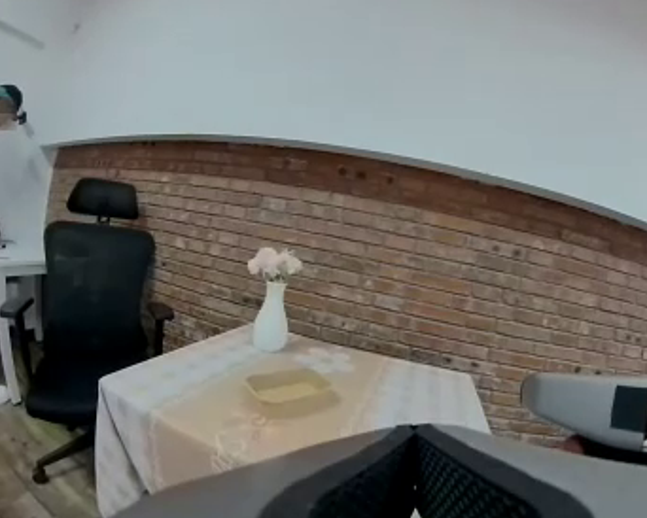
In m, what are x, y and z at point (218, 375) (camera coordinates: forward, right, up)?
(0.659, -0.258, -0.266)

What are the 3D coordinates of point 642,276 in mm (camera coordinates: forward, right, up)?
(725, 1310, -41)

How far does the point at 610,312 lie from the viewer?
2.546ft

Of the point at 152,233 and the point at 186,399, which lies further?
the point at 152,233

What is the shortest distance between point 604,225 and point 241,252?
5.099ft

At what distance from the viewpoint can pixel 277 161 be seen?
49.20 inches

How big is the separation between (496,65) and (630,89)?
0.589 meters

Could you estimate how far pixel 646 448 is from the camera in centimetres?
5.1

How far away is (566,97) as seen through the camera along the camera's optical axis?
0.740 metres

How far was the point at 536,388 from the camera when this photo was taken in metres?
0.118

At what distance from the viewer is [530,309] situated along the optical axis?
0.897 meters

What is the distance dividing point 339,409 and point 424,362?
1.933 feet

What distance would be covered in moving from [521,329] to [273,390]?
3.026ft

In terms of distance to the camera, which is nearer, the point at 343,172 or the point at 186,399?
the point at 186,399

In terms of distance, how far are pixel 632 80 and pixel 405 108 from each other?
3.209ft

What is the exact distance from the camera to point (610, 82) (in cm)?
67.0

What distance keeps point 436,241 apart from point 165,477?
105.3cm

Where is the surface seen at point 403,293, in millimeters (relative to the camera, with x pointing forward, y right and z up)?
(1062, 304, -134)

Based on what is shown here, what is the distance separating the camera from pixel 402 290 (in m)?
1.065

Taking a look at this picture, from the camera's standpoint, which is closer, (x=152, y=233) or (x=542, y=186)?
(x=542, y=186)

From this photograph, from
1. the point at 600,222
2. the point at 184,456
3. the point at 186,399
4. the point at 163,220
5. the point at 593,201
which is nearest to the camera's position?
the point at 184,456

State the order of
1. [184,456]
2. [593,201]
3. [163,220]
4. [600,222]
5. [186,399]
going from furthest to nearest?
[163,220] → [600,222] → [593,201] → [186,399] → [184,456]

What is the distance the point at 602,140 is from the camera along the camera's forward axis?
693mm
